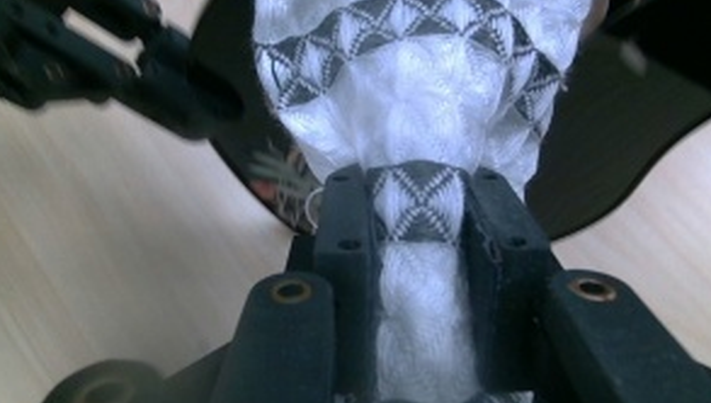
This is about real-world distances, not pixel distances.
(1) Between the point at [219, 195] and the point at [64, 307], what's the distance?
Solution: That's roughly 9.5 centimetres.
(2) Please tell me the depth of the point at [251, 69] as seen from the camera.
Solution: That's 18.2 centimetres.
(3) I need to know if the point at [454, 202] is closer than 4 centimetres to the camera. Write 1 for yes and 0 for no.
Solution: 0
